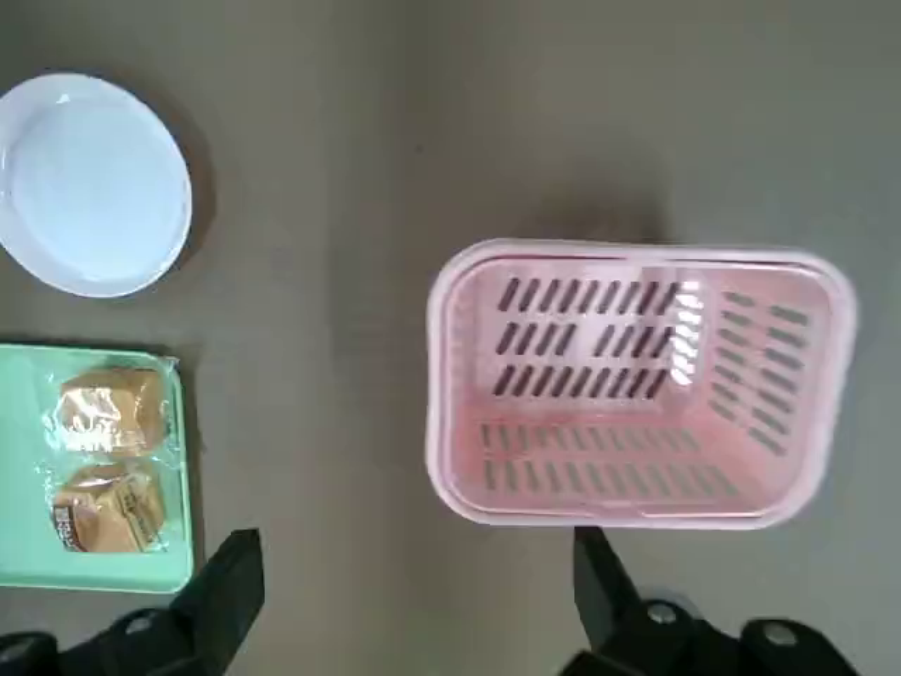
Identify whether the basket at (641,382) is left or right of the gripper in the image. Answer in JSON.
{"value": "right"}
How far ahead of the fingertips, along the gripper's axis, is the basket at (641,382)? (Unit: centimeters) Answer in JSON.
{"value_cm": 36.3}
